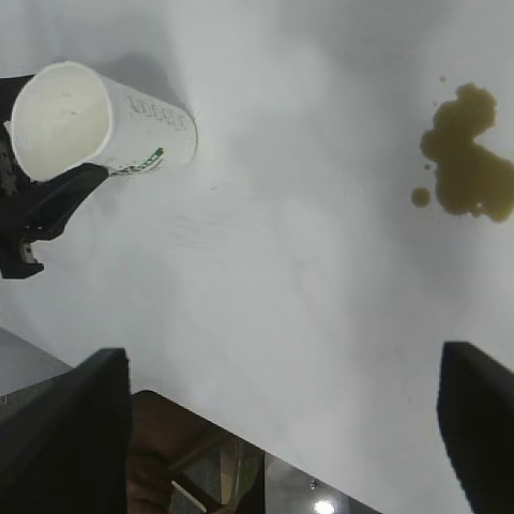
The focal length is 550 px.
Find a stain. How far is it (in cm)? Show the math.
Position in the image: (468, 160)
Edge pixels: (447, 102), (496, 221)
Size in pixels = sqrt((496 - 447)**2 + (221 - 102)**2) = 129 px
Actual size ~ 7.1 cm
Distance = focal length * actual size / size in pixels = 550 * 7.1 / 129 = 30.3 cm
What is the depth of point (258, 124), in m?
0.386
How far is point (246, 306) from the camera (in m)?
0.419
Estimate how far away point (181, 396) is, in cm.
48.3
